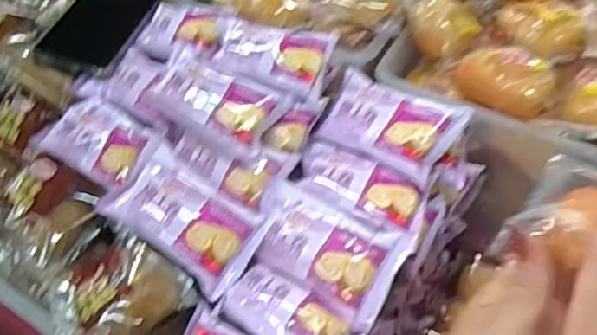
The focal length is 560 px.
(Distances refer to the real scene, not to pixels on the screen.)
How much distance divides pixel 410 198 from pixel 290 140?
99 millimetres

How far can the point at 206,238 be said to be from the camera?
0.378m

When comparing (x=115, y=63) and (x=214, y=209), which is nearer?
(x=214, y=209)

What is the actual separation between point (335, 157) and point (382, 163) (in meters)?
0.035

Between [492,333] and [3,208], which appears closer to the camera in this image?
[492,333]

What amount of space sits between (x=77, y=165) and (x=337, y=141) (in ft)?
0.668

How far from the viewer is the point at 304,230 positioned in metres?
0.382

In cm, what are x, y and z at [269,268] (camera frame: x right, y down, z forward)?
(-2.1, 7.0, 38.8)

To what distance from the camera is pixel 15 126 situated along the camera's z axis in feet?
1.531

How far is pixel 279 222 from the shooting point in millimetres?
389

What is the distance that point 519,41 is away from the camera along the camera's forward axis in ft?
1.571

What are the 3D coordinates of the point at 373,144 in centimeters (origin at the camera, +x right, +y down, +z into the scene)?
(5.4, -1.7, 41.3)

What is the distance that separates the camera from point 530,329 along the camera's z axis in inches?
12.38

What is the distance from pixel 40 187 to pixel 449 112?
1.022 ft

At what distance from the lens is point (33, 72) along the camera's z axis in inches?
18.29

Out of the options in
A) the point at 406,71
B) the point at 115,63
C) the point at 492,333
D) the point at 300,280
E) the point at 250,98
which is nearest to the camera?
the point at 492,333

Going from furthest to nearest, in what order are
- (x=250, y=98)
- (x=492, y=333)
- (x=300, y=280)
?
(x=250, y=98), (x=300, y=280), (x=492, y=333)

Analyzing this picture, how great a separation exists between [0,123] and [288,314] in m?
0.304

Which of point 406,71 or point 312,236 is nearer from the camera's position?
point 312,236

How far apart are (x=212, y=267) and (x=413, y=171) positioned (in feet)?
0.512

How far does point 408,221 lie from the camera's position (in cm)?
39.6

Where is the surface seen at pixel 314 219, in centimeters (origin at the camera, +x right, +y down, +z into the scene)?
(1.0, 3.5, 38.4)

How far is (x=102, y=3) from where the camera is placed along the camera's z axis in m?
0.505
